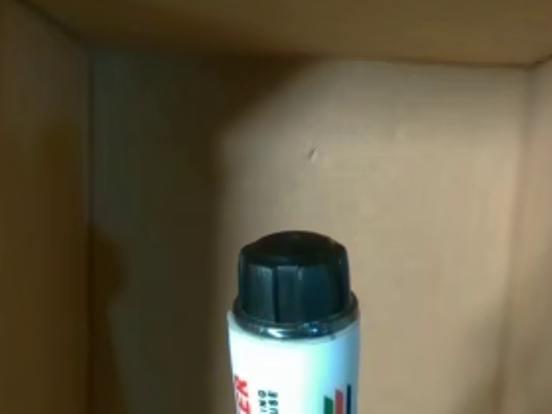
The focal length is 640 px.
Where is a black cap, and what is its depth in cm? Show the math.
Position in the image: (292, 267)
Edges: (239, 278), (347, 278)
Size in the image = 347 - 239 = 108 px
True size ≈ 1.2 cm
Distance from the camera = focal length * true size / size in the image = 640 * 1.2 / 108 = 7.1 cm
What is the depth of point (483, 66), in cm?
18.7
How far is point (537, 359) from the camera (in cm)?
18.1
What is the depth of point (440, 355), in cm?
20.3
